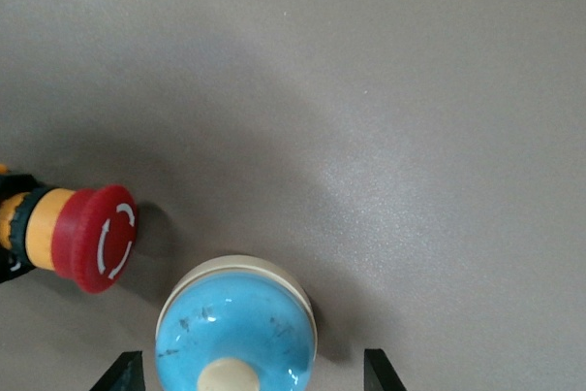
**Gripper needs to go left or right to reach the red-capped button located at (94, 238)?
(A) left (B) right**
(A)

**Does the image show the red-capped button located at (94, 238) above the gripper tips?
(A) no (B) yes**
(B)

